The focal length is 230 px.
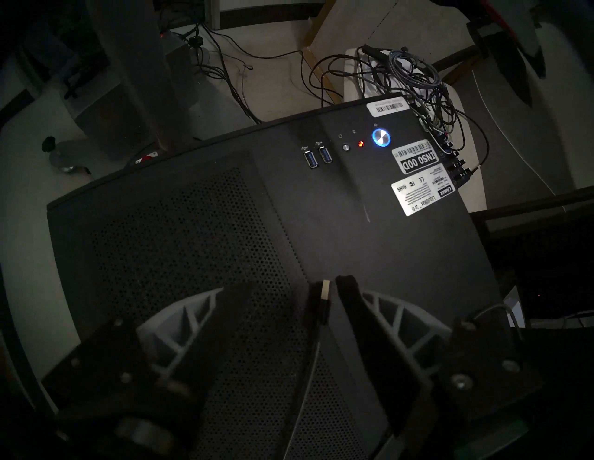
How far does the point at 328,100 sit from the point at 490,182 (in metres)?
0.794

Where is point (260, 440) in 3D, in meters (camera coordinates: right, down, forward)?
(-0.023, 0.146, 0.127)

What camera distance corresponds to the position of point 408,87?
0.489 m

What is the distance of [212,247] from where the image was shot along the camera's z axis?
0.488 ft

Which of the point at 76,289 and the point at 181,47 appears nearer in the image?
the point at 76,289

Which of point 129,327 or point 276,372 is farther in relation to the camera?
point 276,372

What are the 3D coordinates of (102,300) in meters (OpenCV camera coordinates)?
(-0.124, 0.049, 0.126)

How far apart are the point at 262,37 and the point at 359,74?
0.857 metres

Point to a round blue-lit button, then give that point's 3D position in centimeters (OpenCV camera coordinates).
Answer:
[381, 137], at (7.9, -7.8, 19.7)

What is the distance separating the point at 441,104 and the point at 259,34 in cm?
99.3

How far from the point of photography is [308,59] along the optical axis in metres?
1.045

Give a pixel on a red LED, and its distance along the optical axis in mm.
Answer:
[360,144], 190 mm

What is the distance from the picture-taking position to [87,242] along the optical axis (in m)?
0.131

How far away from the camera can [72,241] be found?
0.422 feet

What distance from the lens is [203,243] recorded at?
148 millimetres

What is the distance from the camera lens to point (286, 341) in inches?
5.69

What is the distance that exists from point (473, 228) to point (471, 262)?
1.29 inches

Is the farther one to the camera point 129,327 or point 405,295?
point 405,295

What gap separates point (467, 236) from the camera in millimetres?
194
